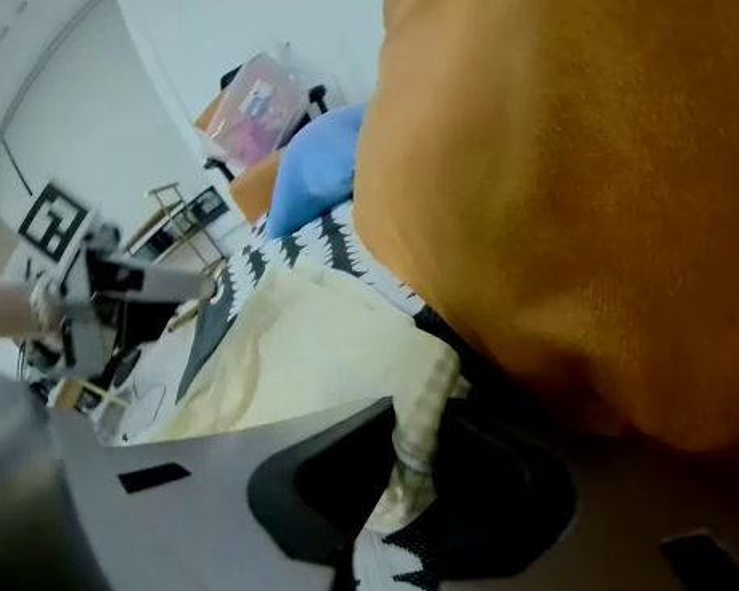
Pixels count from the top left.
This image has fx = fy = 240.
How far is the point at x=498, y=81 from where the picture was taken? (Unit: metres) ~0.047 m
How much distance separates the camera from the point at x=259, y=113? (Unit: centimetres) ~86.8 cm
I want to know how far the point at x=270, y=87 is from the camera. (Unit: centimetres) ~81.9 cm
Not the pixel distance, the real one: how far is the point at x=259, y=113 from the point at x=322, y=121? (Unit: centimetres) ~79.9 cm
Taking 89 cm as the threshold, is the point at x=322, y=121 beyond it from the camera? No
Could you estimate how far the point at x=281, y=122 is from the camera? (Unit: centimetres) ~91.4 cm
